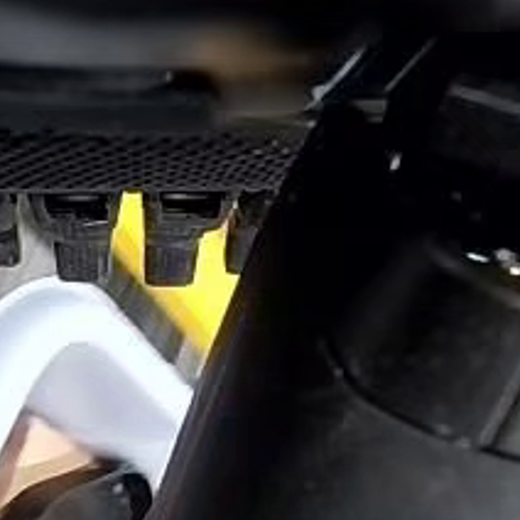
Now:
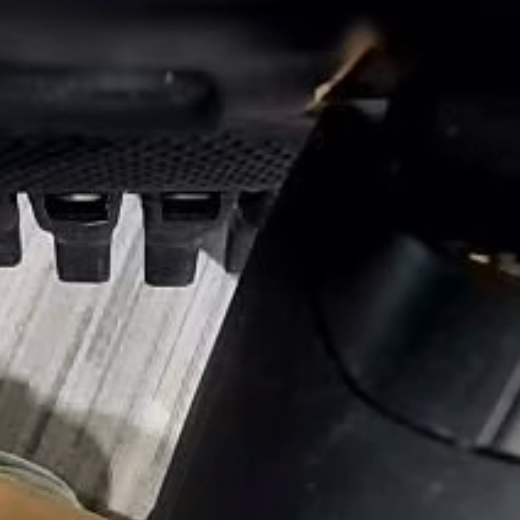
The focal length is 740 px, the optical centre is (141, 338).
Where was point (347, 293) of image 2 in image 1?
on the gripper
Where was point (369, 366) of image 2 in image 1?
on the gripper
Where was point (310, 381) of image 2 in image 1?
on the gripper
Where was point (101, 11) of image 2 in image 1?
on the gripper
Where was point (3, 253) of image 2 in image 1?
on the gripper
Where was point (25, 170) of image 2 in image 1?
on the gripper
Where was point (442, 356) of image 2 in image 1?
on the gripper
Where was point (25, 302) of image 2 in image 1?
out of view
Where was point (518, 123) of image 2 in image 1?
on the gripper
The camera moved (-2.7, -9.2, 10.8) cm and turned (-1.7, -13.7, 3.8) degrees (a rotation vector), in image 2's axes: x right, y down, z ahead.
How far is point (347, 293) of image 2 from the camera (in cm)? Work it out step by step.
Same point in image 1: it moves with the camera, so can't triangulate
Depth ≈ 6.0 cm
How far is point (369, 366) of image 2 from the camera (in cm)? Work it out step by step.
Same point in image 1: it moves with the camera, so can't triangulate
Depth ≈ 6.0 cm
